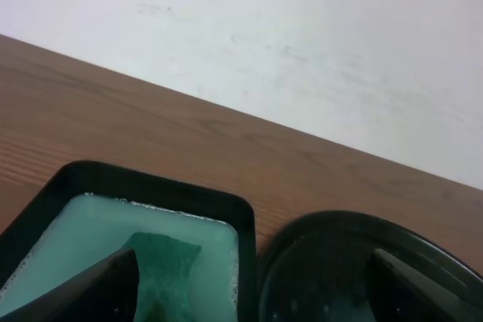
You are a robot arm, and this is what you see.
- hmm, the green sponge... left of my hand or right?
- Left.
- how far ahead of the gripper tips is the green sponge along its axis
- 110mm.
